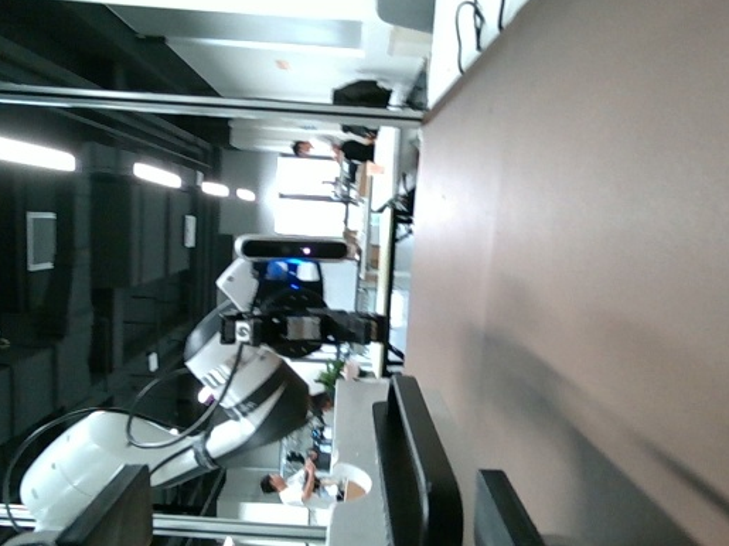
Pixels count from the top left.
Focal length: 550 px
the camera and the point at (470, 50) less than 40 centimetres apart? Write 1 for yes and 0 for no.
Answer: 0
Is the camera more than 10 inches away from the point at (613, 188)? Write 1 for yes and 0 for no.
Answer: 1
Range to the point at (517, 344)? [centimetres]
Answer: approximately 58.4 centimetres
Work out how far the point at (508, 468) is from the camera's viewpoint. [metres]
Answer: approximately 0.586 metres
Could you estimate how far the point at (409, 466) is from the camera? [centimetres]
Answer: approximately 26.1 centimetres
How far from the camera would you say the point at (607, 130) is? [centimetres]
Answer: approximately 40.6 centimetres
